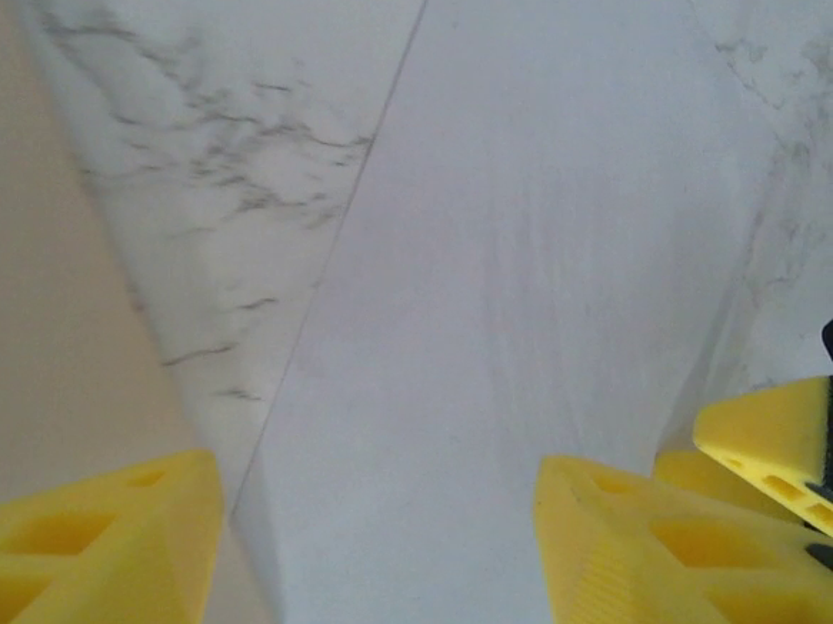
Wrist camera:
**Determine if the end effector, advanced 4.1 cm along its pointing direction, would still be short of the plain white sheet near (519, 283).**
yep

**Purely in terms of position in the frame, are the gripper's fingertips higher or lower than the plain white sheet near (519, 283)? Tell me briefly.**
In the frame, the gripper's fingertips appear lower than the plain white sheet near (519, 283).

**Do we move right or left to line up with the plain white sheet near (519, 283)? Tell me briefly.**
From the hand's current position, the plain white sheet near (519, 283) is to the right.

